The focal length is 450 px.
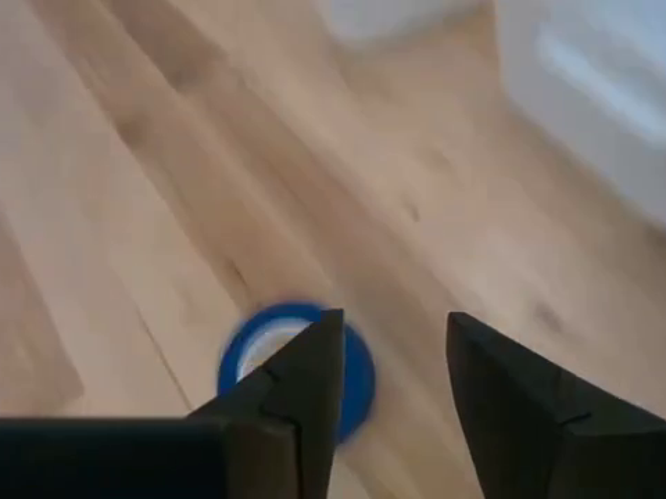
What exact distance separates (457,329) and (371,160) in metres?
0.15

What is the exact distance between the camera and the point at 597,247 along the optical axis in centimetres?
18.5

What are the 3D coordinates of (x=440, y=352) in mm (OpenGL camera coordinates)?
(46, -44, -190)

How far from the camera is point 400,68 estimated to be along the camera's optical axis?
9.52 inches

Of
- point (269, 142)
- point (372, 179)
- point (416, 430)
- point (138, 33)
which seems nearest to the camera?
point (416, 430)

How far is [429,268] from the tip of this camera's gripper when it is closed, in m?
0.10

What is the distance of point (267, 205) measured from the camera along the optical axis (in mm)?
239

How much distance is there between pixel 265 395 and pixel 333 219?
0.16 m

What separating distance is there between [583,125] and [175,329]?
21.0 cm

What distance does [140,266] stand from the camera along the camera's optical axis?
250 mm

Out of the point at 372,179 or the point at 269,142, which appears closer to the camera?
the point at 372,179

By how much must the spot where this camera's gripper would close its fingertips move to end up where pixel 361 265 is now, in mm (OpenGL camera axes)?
(-2, 12, -105)

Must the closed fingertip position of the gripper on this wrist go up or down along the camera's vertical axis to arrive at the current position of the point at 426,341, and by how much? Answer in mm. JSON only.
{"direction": "down", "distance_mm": 20}

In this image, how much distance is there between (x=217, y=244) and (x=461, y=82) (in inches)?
5.94

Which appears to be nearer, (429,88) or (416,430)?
(416,430)

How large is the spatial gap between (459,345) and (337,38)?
21.4 centimetres

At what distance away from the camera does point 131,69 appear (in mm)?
303

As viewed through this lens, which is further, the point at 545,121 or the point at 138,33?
the point at 138,33

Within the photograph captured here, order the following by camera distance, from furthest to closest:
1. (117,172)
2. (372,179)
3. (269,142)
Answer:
(117,172)
(269,142)
(372,179)

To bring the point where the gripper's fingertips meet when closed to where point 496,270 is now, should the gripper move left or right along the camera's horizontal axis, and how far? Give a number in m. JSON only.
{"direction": "right", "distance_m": 0.055}

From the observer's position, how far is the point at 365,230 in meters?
0.22

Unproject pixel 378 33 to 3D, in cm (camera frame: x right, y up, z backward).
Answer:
(2.5, 11.6, -24.3)

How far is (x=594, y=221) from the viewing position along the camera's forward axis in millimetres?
188

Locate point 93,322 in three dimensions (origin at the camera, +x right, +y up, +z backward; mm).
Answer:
(-127, -39, -247)

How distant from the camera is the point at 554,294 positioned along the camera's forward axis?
0.18 metres

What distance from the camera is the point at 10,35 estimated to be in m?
0.35

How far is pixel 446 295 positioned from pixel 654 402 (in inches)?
3.41
